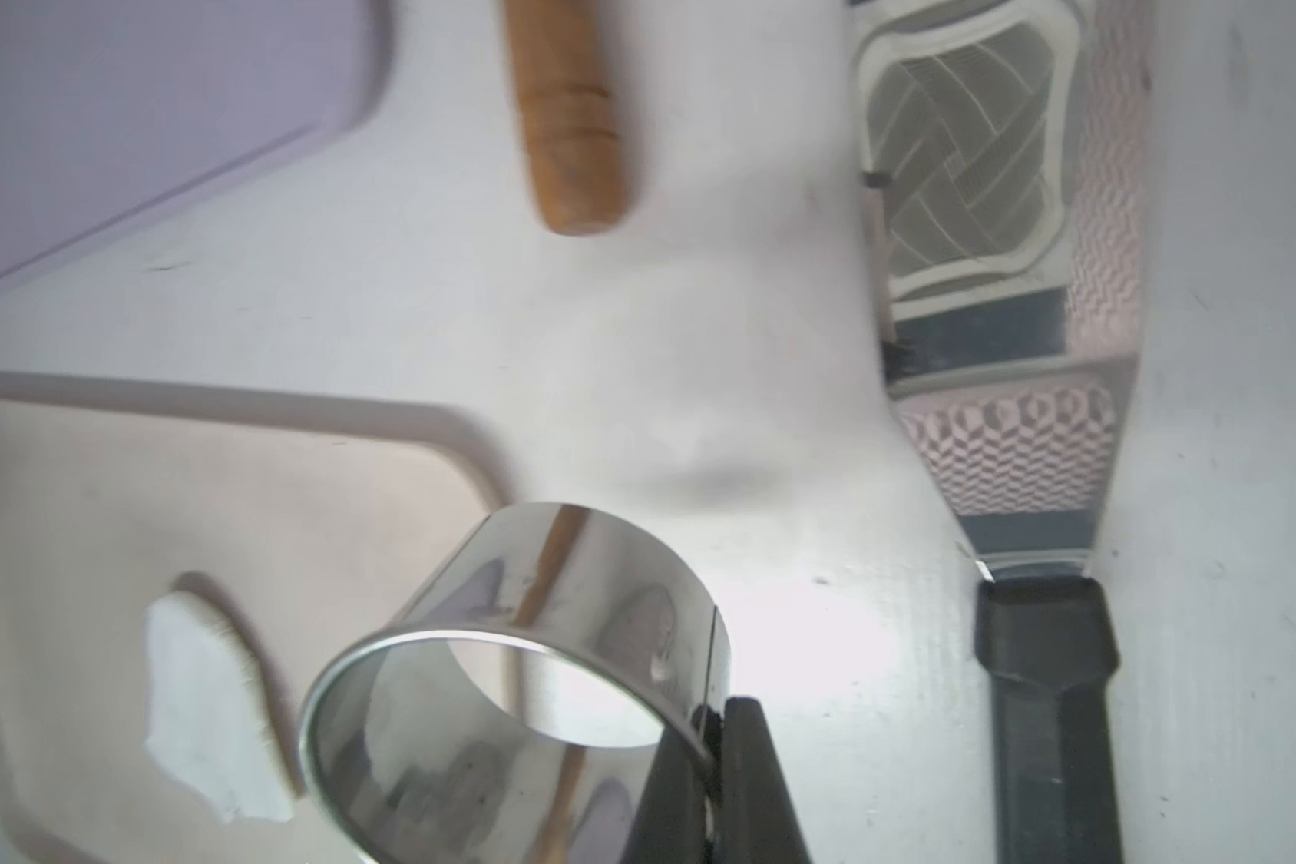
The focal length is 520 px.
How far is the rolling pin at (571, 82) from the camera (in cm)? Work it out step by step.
Physical size ≈ 2.4 cm
Opposite edges: (515, 93), (605, 76)
Apparent size = √((605 − 515)² + (93 − 76)²) = 92 px
Depth = focal length × physical size ÷ apparent size = 520 × 2.4 ÷ 92 = 13.6 cm
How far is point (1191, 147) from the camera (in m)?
0.116
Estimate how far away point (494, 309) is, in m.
0.173
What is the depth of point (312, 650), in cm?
22.8
